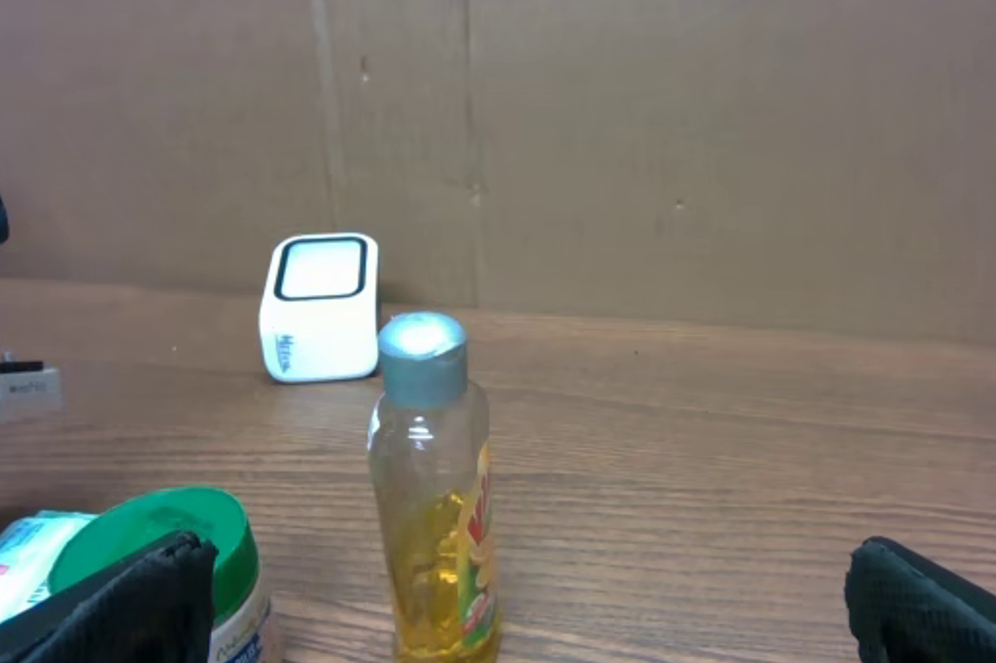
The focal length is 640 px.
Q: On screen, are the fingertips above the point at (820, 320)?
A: no
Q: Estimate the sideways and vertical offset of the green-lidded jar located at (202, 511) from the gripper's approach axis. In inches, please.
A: left: 5.5 in and down: 3.9 in
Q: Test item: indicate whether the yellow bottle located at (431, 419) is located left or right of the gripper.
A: left
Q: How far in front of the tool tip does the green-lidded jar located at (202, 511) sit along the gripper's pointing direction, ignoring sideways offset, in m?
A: 0.128 m
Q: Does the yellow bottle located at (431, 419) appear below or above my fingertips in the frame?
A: above
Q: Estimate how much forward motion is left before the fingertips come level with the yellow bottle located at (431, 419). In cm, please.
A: 12.0 cm
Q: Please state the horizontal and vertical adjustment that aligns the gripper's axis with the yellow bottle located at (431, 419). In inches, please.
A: left: 1.6 in and down: 1.9 in
